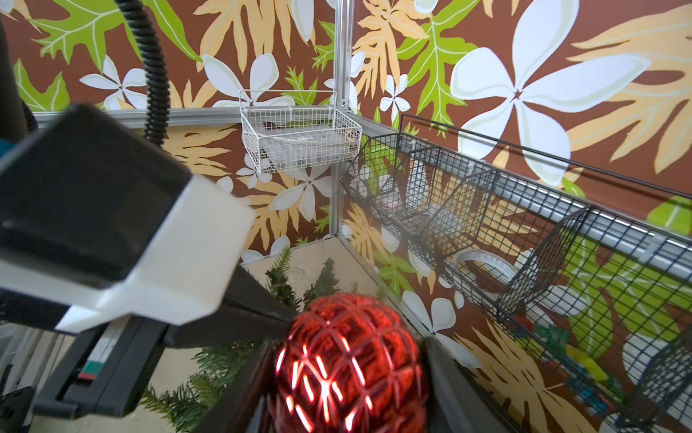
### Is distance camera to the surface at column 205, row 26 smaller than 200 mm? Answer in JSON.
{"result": false}

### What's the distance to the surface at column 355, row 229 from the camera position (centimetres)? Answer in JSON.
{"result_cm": 84.2}

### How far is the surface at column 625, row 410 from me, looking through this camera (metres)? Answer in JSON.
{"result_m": 0.213}

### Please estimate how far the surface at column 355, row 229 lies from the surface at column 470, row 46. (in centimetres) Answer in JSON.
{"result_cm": 56.9}

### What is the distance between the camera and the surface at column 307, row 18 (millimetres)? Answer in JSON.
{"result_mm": 590}

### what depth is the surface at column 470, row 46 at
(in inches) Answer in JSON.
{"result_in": 15.0}

